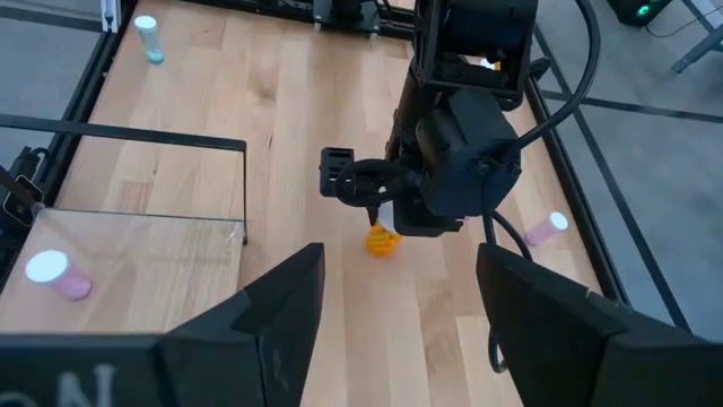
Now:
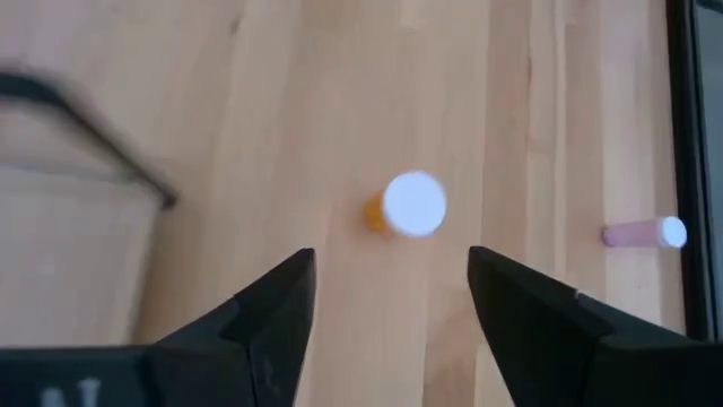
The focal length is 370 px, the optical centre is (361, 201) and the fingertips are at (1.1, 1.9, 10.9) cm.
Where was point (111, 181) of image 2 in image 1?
[217, 223]
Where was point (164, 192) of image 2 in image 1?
[245, 232]
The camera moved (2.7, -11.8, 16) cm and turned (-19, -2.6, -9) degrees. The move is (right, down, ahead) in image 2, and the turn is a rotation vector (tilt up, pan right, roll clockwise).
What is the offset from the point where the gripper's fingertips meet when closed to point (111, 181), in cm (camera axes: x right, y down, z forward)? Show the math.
Same point in image 1: (217, 223)
Lens distortion: small
Without the rotation = (217, 223) rotated by (19, 2.6, 9) degrees = (238, 76)
Parallax in x = 238 - 111 = 127 px
Pixels from centre = 238 - 361 = -123 px
Depth = (focal length * move right - pixels from centre * move ahead) / parallax = (370 * 2.7 - (-123) * 16) / 127 = (999 - (-1968)) / 127 = 2967 / 127 = 23.4 cm
Right of the camera ≈ -16.0 cm
Down from the camera ≈ -1.2 cm
Offset = (right, down, depth) - fingertips = (-16.0, -1.2, 23.4) - (1.1, 1.9, 10.9) = (-17.1, -3.1, 12.5) cm
Between the fingers? no
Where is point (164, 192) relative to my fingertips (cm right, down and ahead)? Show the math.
Same point in image 1: (245, 232)
Lens distortion: small
Without the rotation = (245, 232) rotated by (19, 2.6, 9) degrees = (266, 90)
Parallax in x = 266 - 164 = 102 px
Pixels from centre = 266 - 361 = -95 px
Depth = (focal length * move right - pixels from centre * move ahead) / parallax = (370 * 2.7 - (-95) * 16) / 102 = (999 - (-1520)) / 102 = 2519 / 102 = 24.7 cm
Right of the camera = (x - centre x) * depth / focal length = (164 - 361) * 24.7 / 370 = -13.2 cm
Down from the camera = (y - centre y) * depth / focal length = (192 - 201) * 24.7 / 370 = -0.6 cm
Offset = (right, down, depth) - fingertips = (-13.2, -0.6, 24.7) - (1.1, 1.9, 10.9) = (-14.3, -2.5, 13.8) cm
Between the fingers? no
